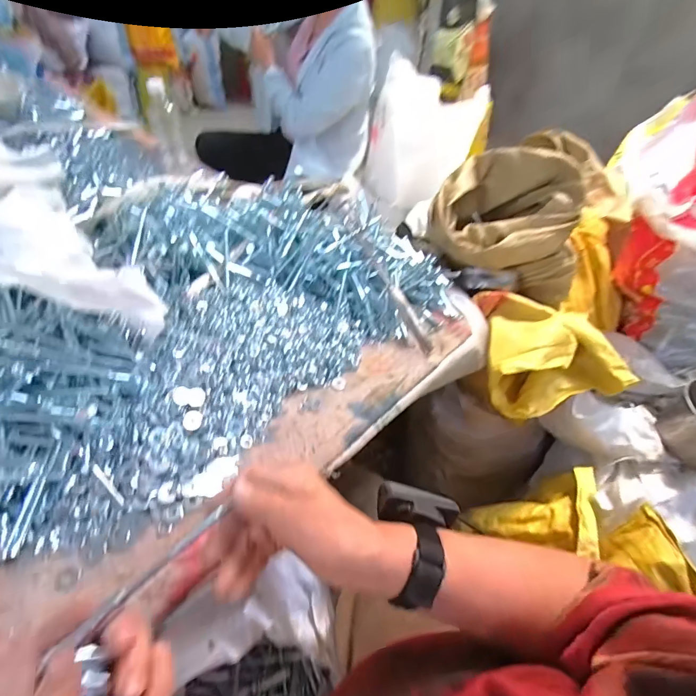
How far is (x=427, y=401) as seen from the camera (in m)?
0.85

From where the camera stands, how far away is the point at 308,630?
516 millimetres

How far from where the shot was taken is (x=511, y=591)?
0.30m

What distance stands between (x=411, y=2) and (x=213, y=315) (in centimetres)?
258.6

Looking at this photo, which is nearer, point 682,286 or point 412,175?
point 682,286

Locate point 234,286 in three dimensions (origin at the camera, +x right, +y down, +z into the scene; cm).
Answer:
(-17.3, -9.4, 58.9)

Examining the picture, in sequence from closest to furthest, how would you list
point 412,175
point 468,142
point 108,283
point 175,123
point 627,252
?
point 108,283
point 627,252
point 175,123
point 468,142
point 412,175

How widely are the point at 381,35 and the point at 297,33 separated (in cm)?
145.5

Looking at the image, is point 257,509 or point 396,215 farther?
point 396,215

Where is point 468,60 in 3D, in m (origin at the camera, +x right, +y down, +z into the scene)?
(0.674, -1.601, 2.170)

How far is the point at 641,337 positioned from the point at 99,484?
36.96 inches

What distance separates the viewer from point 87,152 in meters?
1.05

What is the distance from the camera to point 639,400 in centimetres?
79.5

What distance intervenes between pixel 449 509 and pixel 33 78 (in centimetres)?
191.9

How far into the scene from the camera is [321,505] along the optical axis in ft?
0.95

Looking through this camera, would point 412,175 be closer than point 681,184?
No

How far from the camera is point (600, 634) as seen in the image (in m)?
0.25

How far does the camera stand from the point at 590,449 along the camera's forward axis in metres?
0.67

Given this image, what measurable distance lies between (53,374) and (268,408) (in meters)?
0.23

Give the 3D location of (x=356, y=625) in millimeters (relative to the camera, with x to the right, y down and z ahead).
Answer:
(11, 342, 480)

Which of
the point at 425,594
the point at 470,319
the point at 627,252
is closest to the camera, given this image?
the point at 425,594

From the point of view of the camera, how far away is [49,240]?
54.0cm

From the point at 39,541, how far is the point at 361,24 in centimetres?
137.2
